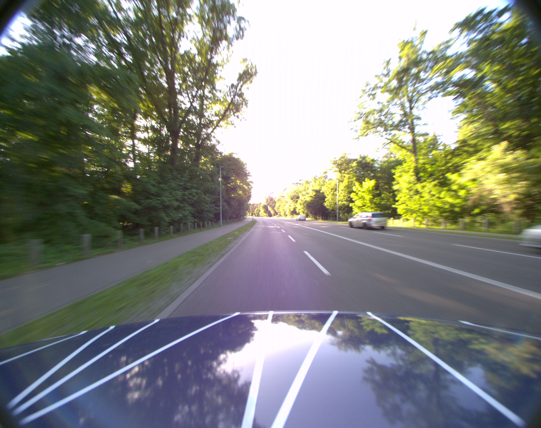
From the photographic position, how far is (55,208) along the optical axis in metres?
9.40

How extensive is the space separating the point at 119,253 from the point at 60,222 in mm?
2659

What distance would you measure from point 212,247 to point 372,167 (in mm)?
36472

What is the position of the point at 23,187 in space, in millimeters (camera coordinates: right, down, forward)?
(-10414, -1194, 7975)

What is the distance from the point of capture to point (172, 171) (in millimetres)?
17128

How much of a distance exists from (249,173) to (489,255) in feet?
154

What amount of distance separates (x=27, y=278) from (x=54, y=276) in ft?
2.04

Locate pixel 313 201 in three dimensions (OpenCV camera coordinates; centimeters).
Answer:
(1137, -389, 5122)

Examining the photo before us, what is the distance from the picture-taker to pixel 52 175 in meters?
8.84

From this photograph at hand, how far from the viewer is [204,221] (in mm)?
23269

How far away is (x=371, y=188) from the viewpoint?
97.9 feet

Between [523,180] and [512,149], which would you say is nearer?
[523,180]

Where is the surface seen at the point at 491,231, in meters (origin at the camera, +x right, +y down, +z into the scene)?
(14.92, 1.03, 12.88)

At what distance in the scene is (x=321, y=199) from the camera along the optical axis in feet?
163

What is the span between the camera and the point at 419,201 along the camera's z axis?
69.8 feet

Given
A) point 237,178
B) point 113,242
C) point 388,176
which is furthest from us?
point 237,178

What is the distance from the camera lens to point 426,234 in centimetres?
1234

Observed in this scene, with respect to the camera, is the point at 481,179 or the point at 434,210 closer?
the point at 481,179

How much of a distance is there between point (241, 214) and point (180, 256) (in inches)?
1783

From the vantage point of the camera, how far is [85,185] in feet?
30.8

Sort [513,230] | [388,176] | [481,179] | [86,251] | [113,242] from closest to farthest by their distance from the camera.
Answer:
[86,251] → [113,242] → [513,230] → [481,179] → [388,176]

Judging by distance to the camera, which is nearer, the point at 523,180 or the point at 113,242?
the point at 113,242

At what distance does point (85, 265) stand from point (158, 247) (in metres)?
3.62
